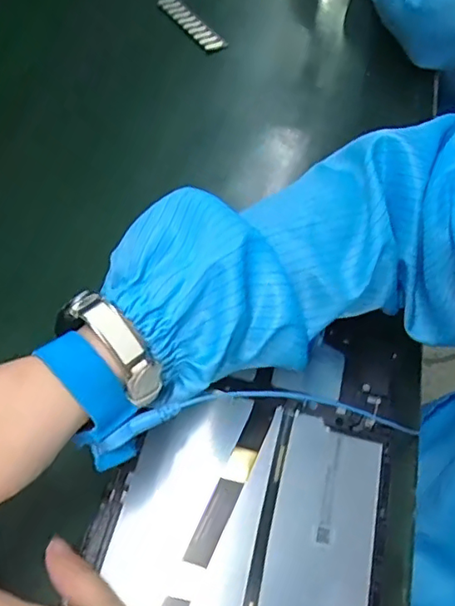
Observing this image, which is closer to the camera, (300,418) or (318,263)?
(318,263)

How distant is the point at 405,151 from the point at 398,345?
128 mm

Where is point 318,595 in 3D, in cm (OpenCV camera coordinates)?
(4.5, 14.6, 27.8)

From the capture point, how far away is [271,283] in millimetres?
270

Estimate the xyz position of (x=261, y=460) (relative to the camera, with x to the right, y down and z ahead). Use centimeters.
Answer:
(1.9, 8.8, 31.4)

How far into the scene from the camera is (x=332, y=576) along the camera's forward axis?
282mm

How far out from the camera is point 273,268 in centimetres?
26.9

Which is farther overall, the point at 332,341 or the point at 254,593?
the point at 332,341

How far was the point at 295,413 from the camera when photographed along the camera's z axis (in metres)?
0.327

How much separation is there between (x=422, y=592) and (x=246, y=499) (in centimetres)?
13.7

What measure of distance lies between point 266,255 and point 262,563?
15.7 cm

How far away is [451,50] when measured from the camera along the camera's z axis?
0.535 m

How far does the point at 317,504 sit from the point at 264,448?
41 mm

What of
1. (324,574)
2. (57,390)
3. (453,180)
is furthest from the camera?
(324,574)

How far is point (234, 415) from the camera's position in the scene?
327mm

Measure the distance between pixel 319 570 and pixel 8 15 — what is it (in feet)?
2.406

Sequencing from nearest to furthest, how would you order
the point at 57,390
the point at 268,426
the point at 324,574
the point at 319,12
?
the point at 57,390 < the point at 324,574 < the point at 268,426 < the point at 319,12

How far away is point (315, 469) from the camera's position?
12.33 inches

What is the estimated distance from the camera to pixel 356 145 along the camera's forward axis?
31.2 centimetres

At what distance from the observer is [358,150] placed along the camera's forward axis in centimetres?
30.8

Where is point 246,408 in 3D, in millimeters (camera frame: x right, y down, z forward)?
(11, 62, 328)

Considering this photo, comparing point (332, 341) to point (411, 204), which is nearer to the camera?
point (411, 204)

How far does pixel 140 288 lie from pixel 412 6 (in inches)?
16.20
